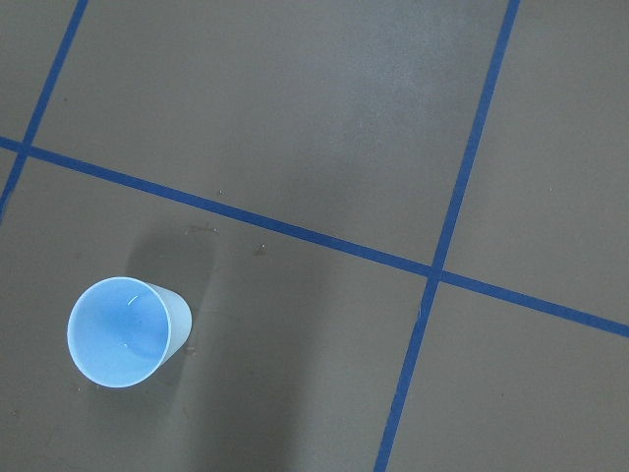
what depth is pixel (x=623, y=85) at
Answer in cm.
40.9 cm
does pixel (x=10, y=115) sit further than 30 cm away from the lens
Yes
Depth estimate for pixel (x=450, y=121), please. Answer in cm.
41.2 cm
